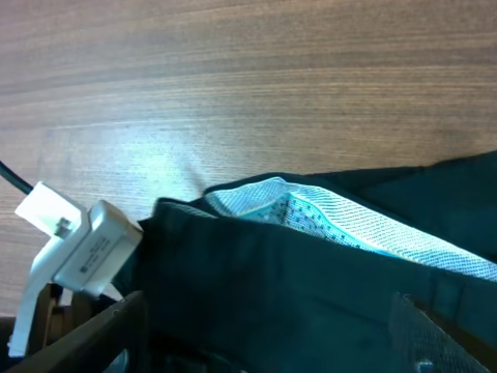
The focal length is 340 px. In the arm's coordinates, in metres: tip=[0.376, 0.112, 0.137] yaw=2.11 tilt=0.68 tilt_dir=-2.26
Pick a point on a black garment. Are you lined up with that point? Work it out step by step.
Black garment: pixel (267, 295)
Spot straight below the gripper: (332, 277)
Offset right in the picture ≈ -0.047 m
Offset up in the picture ≈ -0.015 m
Picture right, in the arm's axes = (cos(yaw), sin(yaw)) = (cos(2.11), sin(2.11)) = (-0.513, 0.858)
Picture up, in the arm's axes = (-sin(yaw), cos(yaw)) = (-0.858, -0.513)
Move = offset right · picture right + offset up · picture up = -0.047 · (-0.513, 0.858) + (-0.015) · (-0.858, -0.513) = (0.037, -0.033) m
Target = tip + move = (0.376, 0.112) + (0.037, -0.033) = (0.413, 0.079) m
Distance to move = √(0.037² + (-0.033)²) = 0.050 m
Lined up (within 0.02 m)? 0.050 ≥ 0.02, so no
